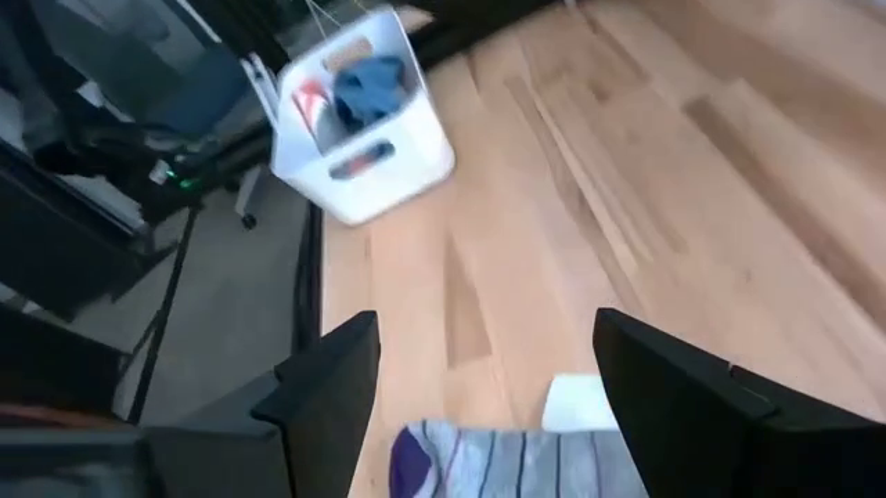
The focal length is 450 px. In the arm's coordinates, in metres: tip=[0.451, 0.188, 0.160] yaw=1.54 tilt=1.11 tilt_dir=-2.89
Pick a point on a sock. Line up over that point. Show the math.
Sock: at (486, 464)
Where the gripper would land: (630, 466)
Error right in the picture ~ -0.069 m
Error up in the picture ~ 0.006 m
Picture right, in the arm's axes = (cos(yaw), sin(yaw)) = (cos(1.54), sin(1.54)) = (0.031, 1.000)
Picture up, in the arm's axes = (-sin(yaw), cos(yaw)) = (-1.000, 0.031)
Move = error right * picture right + error up * picture up = -0.069 * (0.031, 1.000) + 0.006 * (-1.000, 0.031) = (-0.008, -0.069) m
New position = tip + move = (0.451, 0.188) + (-0.008, -0.069) = (0.443, 0.119) m
Distance to move = sqrt((-0.008)**2 + (-0.069)**2) = 0.069 m
Lined up already (within 0.02 m)? 0.069 >= 0.02, so no
